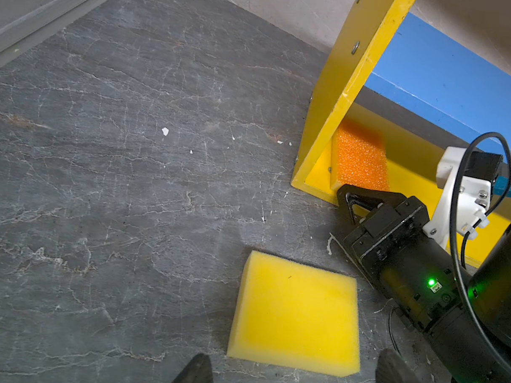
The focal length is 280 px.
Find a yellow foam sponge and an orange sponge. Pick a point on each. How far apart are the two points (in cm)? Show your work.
Yellow foam sponge: pixel (294, 325), depth: about 21.2 cm
Orange sponge: pixel (357, 146), depth: about 35.5 cm
Difference in the image plane: about 17.4 cm
Depth difference = 35.5 - 21.2 = 14.3 cm
Straight-line distance = sqrt(difference in the image plane^2 + depth difference^2) = sqrt(17.4^2 + 14.3^2) = 22.5 cm
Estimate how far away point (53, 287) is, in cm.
19.3
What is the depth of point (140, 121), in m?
0.29
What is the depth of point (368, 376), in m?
0.24
